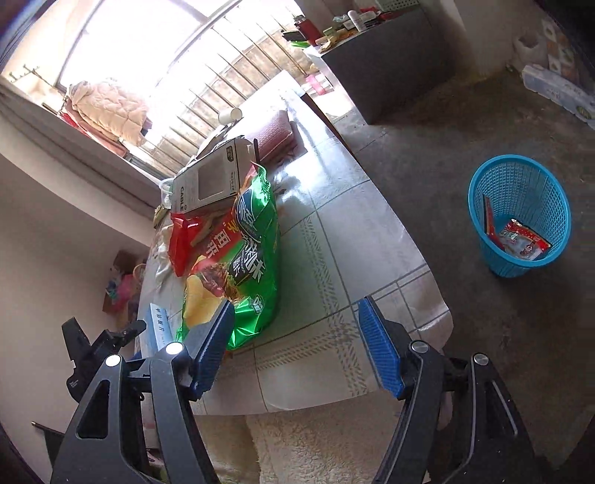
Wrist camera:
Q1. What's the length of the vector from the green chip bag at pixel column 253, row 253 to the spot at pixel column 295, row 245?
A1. Approximately 4.4 cm.

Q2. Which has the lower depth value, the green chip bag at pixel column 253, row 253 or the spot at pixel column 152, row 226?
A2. The green chip bag at pixel column 253, row 253 is nearer the lens.

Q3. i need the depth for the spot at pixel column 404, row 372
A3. I'd estimate 6.8 cm.

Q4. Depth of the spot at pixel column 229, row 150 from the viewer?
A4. Maybe 30.3 cm.

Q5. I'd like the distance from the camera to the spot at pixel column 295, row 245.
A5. 22.8 cm from the camera.

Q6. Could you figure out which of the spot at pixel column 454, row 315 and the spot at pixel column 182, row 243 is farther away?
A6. The spot at pixel column 454, row 315 is further away.

